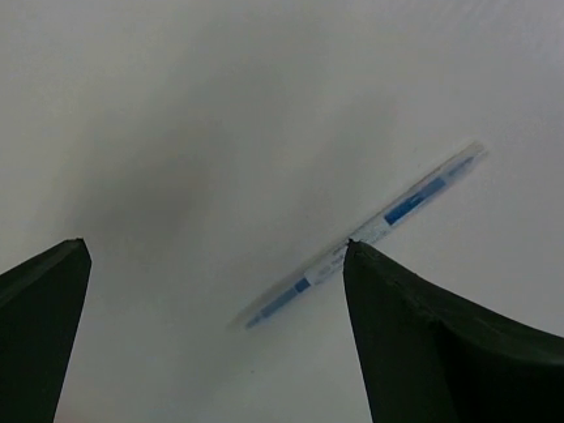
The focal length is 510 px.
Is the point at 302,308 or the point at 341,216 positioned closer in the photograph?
the point at 341,216

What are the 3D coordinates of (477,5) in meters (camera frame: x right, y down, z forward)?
(0.078, -0.082, 0.208)

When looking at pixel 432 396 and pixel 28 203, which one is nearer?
pixel 432 396

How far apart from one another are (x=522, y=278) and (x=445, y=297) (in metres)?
0.177

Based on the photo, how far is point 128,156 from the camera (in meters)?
0.238

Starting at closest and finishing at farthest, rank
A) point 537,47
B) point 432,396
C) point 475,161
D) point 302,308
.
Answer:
1. point 432,396
2. point 537,47
3. point 475,161
4. point 302,308

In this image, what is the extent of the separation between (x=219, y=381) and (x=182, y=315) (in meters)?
0.049

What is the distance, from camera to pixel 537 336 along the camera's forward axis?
0.280 ft

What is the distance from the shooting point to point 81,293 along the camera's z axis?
0.141m

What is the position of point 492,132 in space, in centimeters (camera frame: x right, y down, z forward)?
(9.1, -3.5, 22.9)

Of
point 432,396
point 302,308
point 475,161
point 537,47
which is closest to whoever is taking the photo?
point 432,396

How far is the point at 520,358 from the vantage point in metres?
0.068

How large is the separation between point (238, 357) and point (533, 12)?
0.216 meters

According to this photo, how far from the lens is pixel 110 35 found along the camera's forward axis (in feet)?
0.705

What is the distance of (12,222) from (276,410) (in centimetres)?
18.1

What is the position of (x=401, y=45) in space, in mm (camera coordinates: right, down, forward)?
(49, -69, 215)

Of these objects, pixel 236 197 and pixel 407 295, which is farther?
pixel 236 197

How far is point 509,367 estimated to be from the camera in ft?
0.210

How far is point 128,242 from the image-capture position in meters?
0.258

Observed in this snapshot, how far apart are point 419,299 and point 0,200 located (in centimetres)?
22.8

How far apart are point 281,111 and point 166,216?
7.7 cm

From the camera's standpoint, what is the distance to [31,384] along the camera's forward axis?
108mm

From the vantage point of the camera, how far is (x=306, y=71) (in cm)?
22.0
